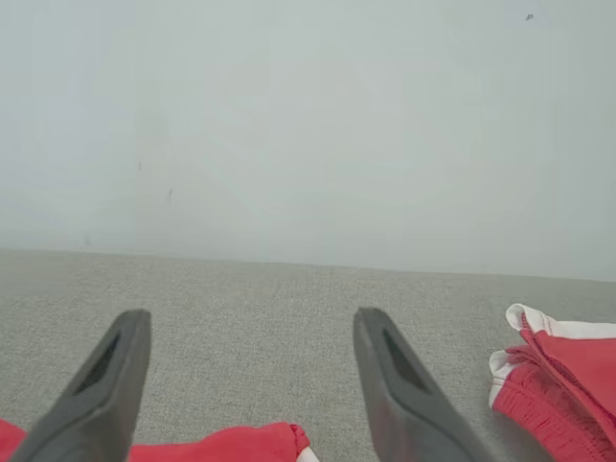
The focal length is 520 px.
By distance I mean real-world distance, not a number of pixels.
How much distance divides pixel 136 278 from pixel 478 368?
268mm

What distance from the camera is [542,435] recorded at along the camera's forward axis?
0.774ft

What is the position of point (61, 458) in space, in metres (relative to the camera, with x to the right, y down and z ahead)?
(-0.035, 0.032, 0.067)

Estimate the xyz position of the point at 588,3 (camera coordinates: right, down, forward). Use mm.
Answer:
(261, -212, 510)

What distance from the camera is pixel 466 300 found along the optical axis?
1.349 feet

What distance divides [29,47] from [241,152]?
0.836ft

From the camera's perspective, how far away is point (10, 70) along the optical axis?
558mm

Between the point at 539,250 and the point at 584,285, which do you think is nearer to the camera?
the point at 584,285

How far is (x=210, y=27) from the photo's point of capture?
1.748 ft

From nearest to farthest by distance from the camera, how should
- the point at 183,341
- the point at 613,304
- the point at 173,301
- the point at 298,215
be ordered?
the point at 183,341 < the point at 173,301 < the point at 613,304 < the point at 298,215

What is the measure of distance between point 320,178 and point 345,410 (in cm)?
34.4

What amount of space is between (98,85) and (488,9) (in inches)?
16.01

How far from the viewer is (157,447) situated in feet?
0.785

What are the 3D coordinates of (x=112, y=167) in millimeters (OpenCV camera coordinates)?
(-231, -75, 598)

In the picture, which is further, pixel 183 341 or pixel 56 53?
pixel 56 53

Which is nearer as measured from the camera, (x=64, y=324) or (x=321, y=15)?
(x=64, y=324)

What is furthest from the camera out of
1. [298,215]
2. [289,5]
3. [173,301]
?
[298,215]

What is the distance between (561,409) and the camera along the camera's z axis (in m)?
0.238

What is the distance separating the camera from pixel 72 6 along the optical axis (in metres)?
0.529

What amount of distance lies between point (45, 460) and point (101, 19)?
559mm

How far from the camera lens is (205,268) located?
441mm

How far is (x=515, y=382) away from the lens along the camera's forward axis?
264mm

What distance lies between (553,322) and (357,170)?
0.336 meters
